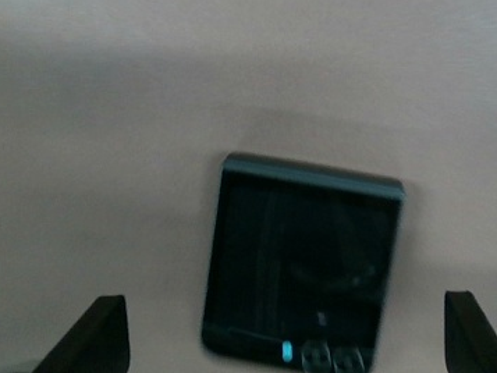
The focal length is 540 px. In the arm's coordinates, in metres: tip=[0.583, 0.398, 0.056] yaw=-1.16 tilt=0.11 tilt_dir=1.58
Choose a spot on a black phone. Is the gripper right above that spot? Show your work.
Black phone: at (305, 266)
Going straight down, the gripper lands at: (303, 257)
Offset right in the picture ~ 0.001 m
Offset up in the picture ~ -0.004 m
Picture right, in the arm's axes = (cos(yaw), sin(yaw)) = (cos(-1.16), sin(-1.16)) = (0.399, -0.917)
Picture up, in the arm's axes = (-sin(yaw), cos(yaw)) = (0.917, 0.399)
Move = offset right * picture right + offset up * picture up = 0.001 * (0.399, -0.917) + (-0.004) * (0.917, 0.399) = (-0.003, -0.003) m
Goal = tip + move = (0.583, 0.398) + (-0.003, -0.003) = (0.580, 0.395) m
Distance to move = sqrt((-0.003)**2 + (-0.003)**2) = 0.004 m
Lined up (within 0.02 m)? 0.004 < 0.02, so yes
